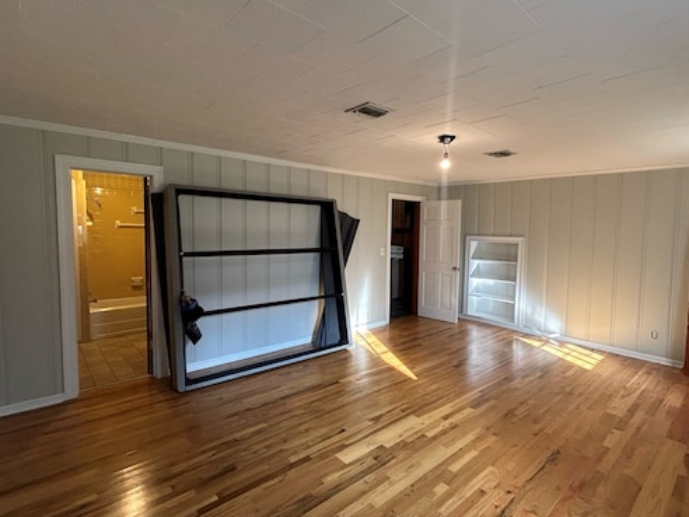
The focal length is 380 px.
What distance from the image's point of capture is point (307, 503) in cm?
217

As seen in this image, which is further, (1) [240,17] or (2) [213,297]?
(2) [213,297]

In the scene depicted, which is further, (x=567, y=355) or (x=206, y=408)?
(x=567, y=355)

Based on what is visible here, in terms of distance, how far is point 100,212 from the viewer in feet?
19.4

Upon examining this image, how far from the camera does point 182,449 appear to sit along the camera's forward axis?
2.75 metres

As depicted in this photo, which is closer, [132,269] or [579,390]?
[579,390]

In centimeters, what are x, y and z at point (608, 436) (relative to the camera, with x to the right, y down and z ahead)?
(201, 135, 277)

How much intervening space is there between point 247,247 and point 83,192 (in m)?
2.91

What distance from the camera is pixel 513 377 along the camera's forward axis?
12.8ft

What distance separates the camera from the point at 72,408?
3.37 m

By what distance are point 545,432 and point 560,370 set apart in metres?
1.51

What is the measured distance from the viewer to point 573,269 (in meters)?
5.00

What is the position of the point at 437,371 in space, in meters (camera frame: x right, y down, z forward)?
(1.02, 1.23, 4.09)

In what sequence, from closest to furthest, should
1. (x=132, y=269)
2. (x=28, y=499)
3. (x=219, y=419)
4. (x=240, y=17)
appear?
1. (x=240, y=17)
2. (x=28, y=499)
3. (x=219, y=419)
4. (x=132, y=269)

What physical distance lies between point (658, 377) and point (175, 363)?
4.93m

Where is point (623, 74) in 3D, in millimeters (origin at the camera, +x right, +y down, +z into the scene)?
(1455, -953, 1870)

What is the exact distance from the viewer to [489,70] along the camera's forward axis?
1907 mm

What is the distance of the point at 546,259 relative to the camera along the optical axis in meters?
5.27

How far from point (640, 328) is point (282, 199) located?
457 centimetres

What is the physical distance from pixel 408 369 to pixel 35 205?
12.2 feet

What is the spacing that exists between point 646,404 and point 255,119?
4159 mm

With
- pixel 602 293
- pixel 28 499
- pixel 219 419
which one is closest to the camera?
pixel 28 499

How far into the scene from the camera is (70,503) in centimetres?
223
